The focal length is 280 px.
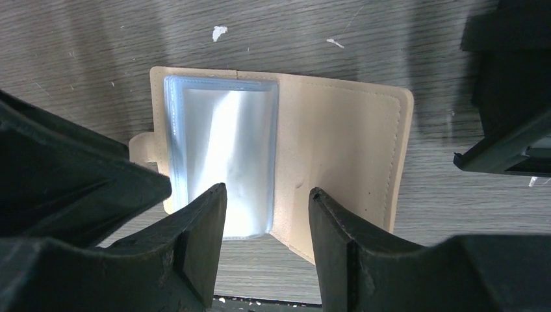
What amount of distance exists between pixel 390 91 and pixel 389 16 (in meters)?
0.048

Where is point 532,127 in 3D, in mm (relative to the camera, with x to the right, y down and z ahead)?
(80, -10, 86)

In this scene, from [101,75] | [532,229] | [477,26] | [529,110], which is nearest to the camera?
[529,110]

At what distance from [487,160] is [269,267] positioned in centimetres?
15.1

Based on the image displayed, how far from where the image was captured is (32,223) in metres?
0.107

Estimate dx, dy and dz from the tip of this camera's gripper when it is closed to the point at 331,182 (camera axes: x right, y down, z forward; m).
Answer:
(0.033, -0.006, -0.005)

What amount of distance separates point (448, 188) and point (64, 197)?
190 mm

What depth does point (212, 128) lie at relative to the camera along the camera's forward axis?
0.526 ft

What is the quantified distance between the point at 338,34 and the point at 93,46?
0.501 feet

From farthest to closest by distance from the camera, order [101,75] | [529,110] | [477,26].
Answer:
1. [101,75]
2. [477,26]
3. [529,110]

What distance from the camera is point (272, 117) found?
0.154 m

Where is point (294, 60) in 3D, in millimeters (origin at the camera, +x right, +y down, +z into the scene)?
(12, -54, 153)

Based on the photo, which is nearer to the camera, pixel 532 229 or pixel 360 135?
pixel 360 135

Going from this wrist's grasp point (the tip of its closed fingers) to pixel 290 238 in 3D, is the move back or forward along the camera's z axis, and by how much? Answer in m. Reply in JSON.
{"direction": "forward", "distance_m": 0.028}

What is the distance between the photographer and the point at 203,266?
0.101 meters

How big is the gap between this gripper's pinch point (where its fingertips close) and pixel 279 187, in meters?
0.018

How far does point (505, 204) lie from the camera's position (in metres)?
0.152

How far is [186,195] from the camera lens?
0.615ft

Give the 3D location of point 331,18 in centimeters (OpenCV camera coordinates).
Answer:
(3.0, -7.1, 14.2)

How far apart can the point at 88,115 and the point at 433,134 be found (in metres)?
0.222

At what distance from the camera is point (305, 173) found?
0.153 m

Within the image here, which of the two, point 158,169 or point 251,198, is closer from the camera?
point 251,198

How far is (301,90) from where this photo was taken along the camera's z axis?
0.480ft

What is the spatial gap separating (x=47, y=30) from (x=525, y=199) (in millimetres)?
304

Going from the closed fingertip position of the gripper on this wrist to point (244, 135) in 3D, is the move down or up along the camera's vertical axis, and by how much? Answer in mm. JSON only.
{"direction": "up", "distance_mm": 31}

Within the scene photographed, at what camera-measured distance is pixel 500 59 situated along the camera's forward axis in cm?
11.3

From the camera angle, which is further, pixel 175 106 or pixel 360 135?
pixel 175 106
